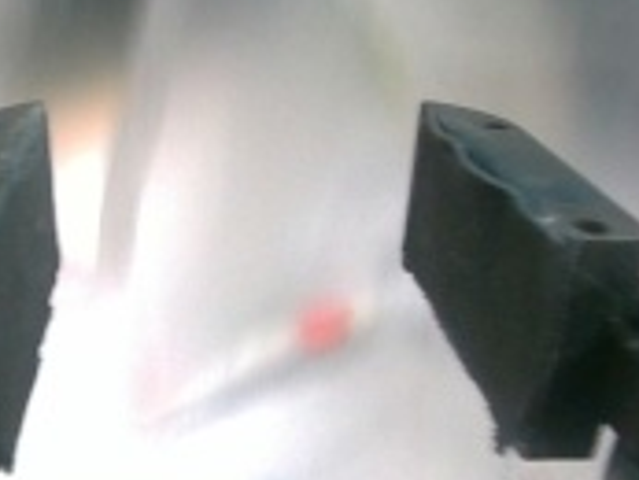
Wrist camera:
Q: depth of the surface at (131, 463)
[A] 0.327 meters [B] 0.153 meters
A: [A] 0.327 meters
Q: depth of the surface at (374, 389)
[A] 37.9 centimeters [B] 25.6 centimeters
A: [A] 37.9 centimeters
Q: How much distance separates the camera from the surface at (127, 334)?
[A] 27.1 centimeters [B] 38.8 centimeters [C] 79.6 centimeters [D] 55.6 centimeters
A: [B] 38.8 centimeters
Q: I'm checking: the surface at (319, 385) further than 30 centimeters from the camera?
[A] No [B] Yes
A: [B] Yes
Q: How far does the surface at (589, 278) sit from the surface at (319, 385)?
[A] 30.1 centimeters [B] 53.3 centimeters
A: [A] 30.1 centimeters
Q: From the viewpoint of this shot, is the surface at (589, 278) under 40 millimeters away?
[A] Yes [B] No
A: [B] No
